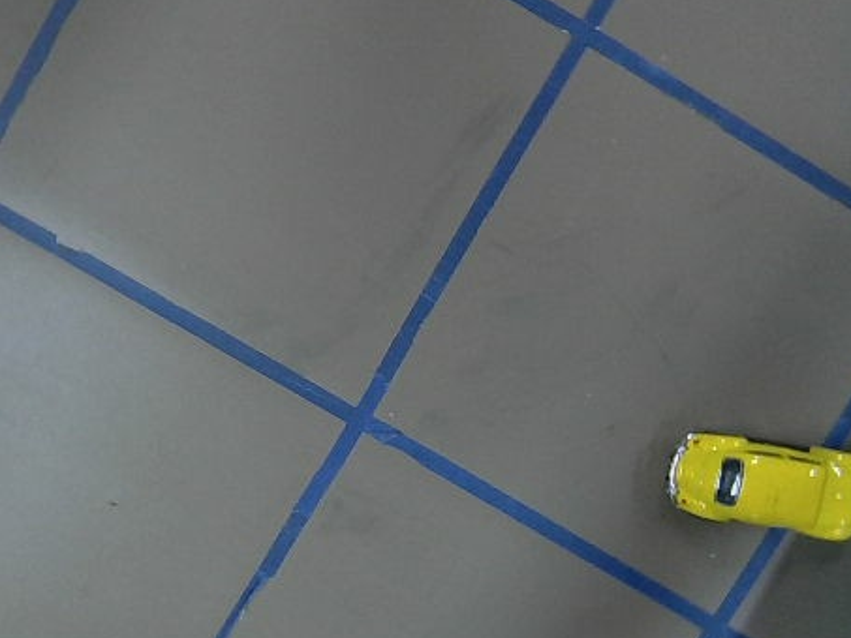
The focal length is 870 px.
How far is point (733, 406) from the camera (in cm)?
48.9
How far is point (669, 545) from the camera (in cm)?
49.6
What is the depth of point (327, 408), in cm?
48.3
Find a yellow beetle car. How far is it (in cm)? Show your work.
Pixel: (727, 475)
Endpoints: (761, 524), (774, 445)
Size in the image = sqrt((774 - 761)^2 + (524 - 445)^2) = 80 px
Actual size: about 4.4 cm
Distance from the camera = focal length * actual size / size in the image = 870 * 4.4 / 80 = 47.9 cm
